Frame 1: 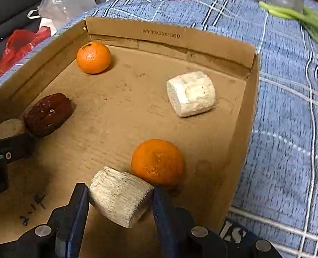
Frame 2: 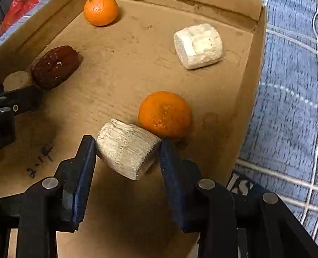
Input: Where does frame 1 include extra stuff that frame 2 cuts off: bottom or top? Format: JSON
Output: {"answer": "top"}
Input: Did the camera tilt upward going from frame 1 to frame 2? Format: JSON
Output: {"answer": "no"}
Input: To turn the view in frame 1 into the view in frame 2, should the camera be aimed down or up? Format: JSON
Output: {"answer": "down"}
